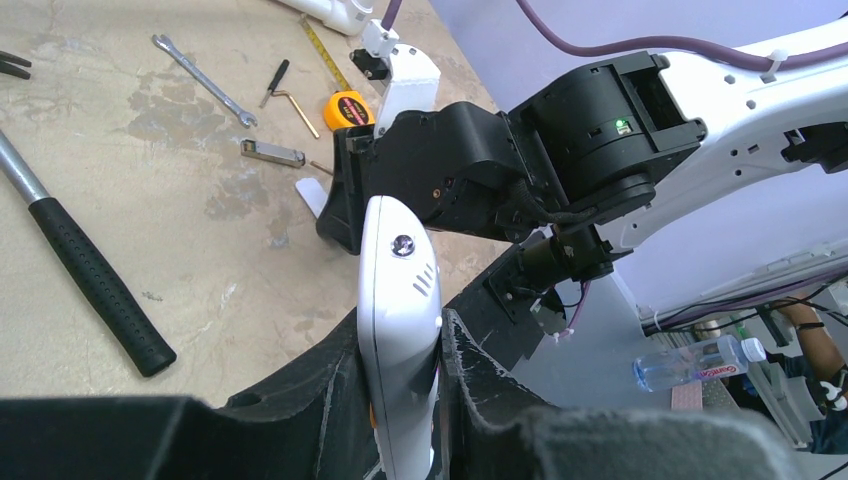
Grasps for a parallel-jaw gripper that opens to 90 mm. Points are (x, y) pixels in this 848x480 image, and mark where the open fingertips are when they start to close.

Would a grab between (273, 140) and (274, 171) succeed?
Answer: Yes

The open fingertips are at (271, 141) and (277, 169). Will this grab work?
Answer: Yes

